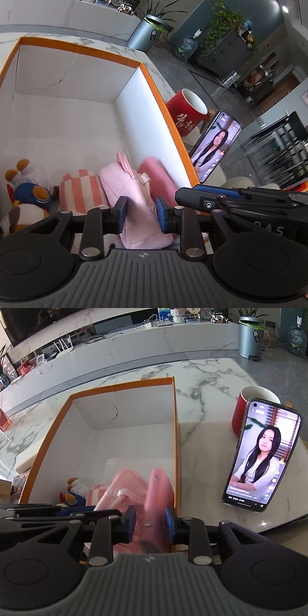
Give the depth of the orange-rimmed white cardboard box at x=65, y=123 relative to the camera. 26.7 centimeters
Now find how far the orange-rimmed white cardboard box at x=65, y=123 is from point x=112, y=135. 8.6 centimeters
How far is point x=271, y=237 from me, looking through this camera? 6.1 centimeters
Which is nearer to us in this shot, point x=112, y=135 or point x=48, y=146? Point x=48, y=146
